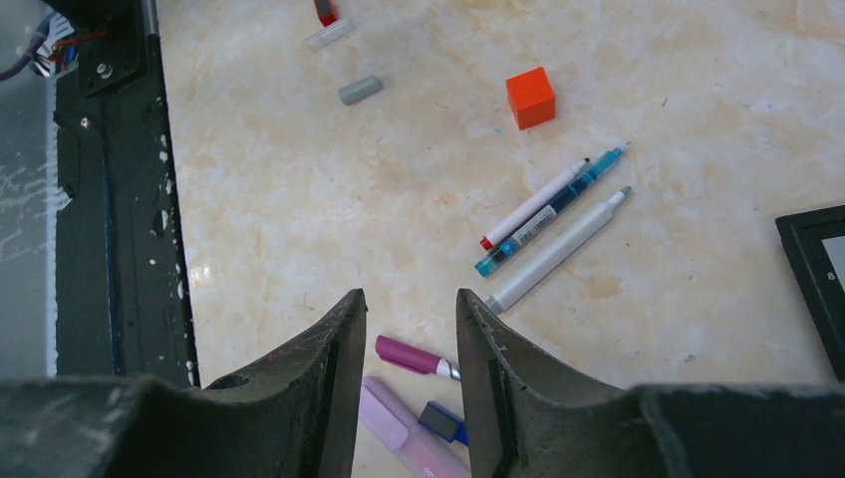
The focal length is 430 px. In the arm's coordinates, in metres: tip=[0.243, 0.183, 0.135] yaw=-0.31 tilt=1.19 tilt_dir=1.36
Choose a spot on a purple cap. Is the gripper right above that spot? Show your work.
Purple cap: pixel (397, 354)
Where the gripper would land: (462, 336)
Error right in the picture ~ -0.040 m
Error up in the picture ~ -0.010 m
Picture right, in the arm's axes = (cos(yaw), sin(yaw)) = (cos(-0.31), sin(-0.31)) = (0.952, -0.305)
Picture up, in the arm's axes = (-sin(yaw), cos(yaw)) = (0.305, 0.952)
Move = error right * picture right + error up * picture up = -0.040 * (0.952, -0.305) + (-0.010) * (0.305, 0.952) = (-0.041, 0.003) m
Target = tip + move = (0.243, 0.183) + (-0.041, 0.003) = (0.202, 0.186) m
Length of the move = sqrt((-0.041)**2 + 0.003**2) = 0.041 m
Lined up (within 0.02 m)? 0.041 >= 0.02, so no
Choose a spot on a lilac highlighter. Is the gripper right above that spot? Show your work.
Lilac highlighter: pixel (415, 445)
Where the gripper would land: (462, 336)
Error right in the picture ~ -0.027 m
Error up in the picture ~ -0.060 m
Picture right, in the arm's axes = (cos(yaw), sin(yaw)) = (cos(-0.31), sin(-0.31)) = (0.952, -0.305)
Picture up, in the arm's axes = (-sin(yaw), cos(yaw)) = (0.305, 0.952)
Move = error right * picture right + error up * picture up = -0.027 * (0.952, -0.305) + (-0.060) * (0.305, 0.952) = (-0.044, -0.049) m
Target = tip + move = (0.243, 0.183) + (-0.044, -0.049) = (0.199, 0.134) m
Length of the move = sqrt((-0.044)**2 + (-0.049)**2) = 0.066 m
Lined up (within 0.02 m)? 0.066 >= 0.02, so no
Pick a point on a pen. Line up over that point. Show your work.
Pen: pixel (564, 198)
Where the gripper would land: (462, 336)
Error right in the picture ~ 0.066 m
Error up in the picture ~ 0.081 m
Picture right, in the arm's axes = (cos(yaw), sin(yaw)) = (cos(-0.31), sin(-0.31)) = (0.952, -0.305)
Picture up, in the arm's axes = (-sin(yaw), cos(yaw)) = (0.305, 0.952)
Move = error right * picture right + error up * picture up = 0.066 * (0.952, -0.305) + 0.081 * (0.305, 0.952) = (0.088, 0.057) m
Target = tip + move = (0.243, 0.183) + (0.088, 0.057) = (0.331, 0.240) m
Length of the move = sqrt(0.088**2 + 0.057**2) = 0.105 m
Lined up before the move (within 0.02 m)? 0.105 >= 0.02, so no
